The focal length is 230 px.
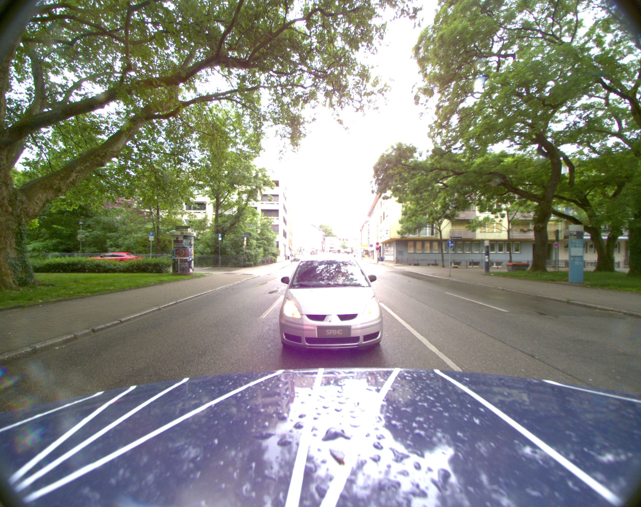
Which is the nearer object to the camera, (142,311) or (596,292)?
(142,311)

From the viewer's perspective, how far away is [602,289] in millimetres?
9356

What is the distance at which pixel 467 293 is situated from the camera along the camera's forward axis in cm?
961

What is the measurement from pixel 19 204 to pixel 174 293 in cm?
524

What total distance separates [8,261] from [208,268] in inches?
623

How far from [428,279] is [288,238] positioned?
51566 millimetres

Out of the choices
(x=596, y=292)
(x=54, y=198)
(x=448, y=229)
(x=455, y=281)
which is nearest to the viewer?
(x=54, y=198)

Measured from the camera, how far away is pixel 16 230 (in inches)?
281

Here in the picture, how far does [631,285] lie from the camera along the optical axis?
9049 mm

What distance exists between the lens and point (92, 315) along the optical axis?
6045mm

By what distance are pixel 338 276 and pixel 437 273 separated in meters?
17.3

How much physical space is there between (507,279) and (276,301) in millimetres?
14290

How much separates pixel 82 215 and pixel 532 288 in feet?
130

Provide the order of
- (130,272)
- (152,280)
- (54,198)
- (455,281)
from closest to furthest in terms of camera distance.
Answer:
(54,198) < (152,280) < (455,281) < (130,272)

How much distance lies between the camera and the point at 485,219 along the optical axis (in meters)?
30.5

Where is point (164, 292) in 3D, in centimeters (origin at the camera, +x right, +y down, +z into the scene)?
(-658, 153, 941)

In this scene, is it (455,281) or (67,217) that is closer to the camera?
(455,281)

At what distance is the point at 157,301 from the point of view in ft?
25.8

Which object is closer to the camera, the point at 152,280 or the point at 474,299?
the point at 474,299

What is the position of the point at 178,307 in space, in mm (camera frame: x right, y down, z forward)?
(-4757, 1705, 7497)

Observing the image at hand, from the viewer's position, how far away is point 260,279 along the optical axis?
15.3 m

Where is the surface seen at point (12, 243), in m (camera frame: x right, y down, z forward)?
(-9.69, -0.39, 7.07)

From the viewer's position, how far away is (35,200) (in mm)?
7639
